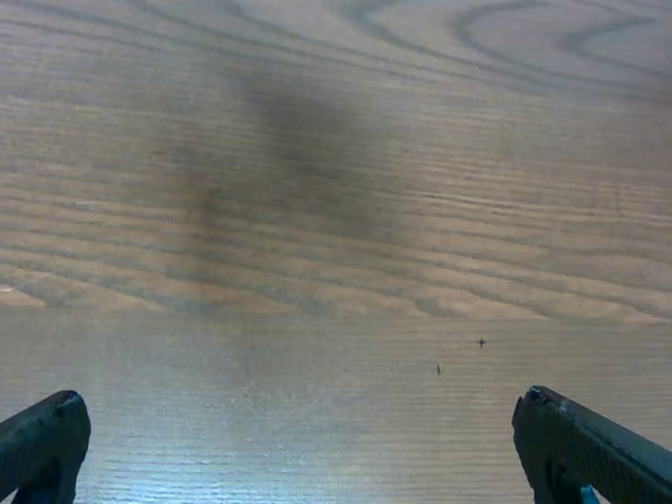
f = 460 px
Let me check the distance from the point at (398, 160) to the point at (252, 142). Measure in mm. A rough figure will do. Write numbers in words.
One hundred ten millimetres.

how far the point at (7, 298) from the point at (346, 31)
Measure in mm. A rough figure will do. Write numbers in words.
Three hundred twelve millimetres.

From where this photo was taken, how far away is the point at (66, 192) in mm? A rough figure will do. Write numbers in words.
Two hundred eighty-seven millimetres.

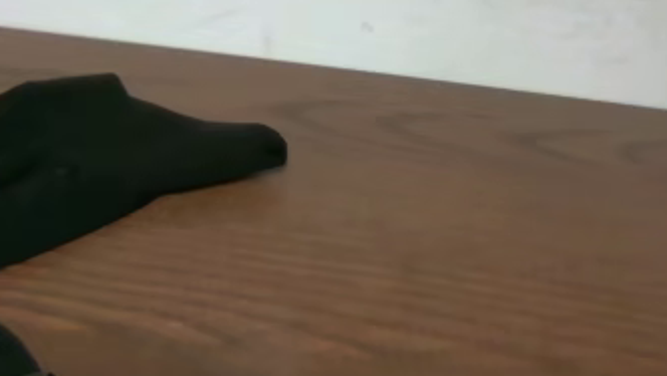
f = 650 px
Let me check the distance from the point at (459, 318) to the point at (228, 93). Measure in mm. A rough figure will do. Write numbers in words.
Two hundred eighty-five millimetres.

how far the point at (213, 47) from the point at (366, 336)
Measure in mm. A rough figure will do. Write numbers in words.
Three hundred sixty millimetres.

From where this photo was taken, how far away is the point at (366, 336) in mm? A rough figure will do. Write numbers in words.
Three hundred thirty-three millimetres.

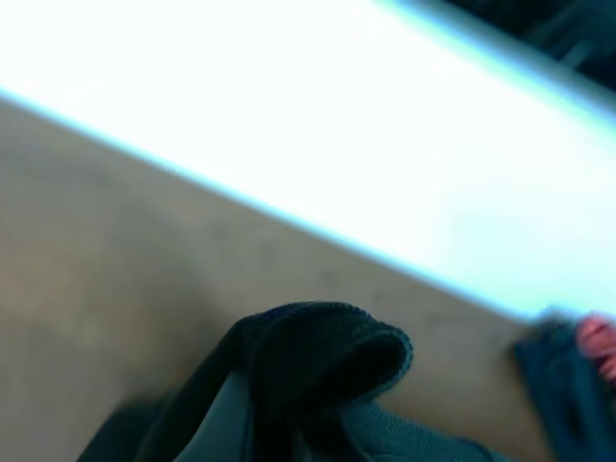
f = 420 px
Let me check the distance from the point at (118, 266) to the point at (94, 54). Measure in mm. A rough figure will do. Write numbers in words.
Three hundred fourteen millimetres.

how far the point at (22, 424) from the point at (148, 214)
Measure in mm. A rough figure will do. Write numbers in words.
Three hundred twenty-seven millimetres.

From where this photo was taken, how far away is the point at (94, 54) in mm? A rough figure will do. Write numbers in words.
Five hundred eighty-two millimetres.

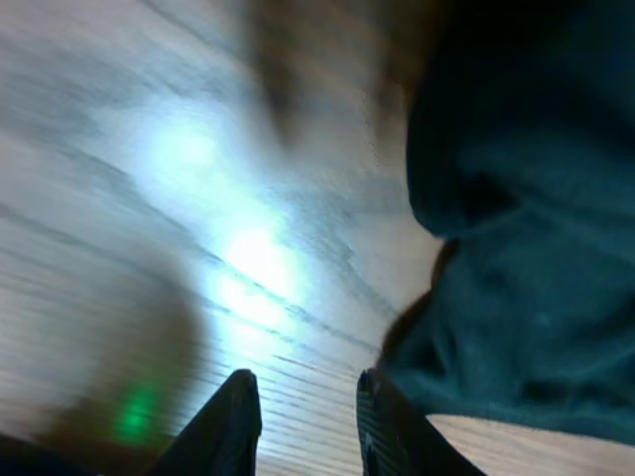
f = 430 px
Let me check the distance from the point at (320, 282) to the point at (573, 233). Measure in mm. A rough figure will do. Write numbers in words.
Ninety-one millimetres.

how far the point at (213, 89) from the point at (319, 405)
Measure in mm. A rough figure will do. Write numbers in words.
One hundred forty-one millimetres.

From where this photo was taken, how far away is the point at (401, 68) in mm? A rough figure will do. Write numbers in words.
One hundred twenty-five millimetres.

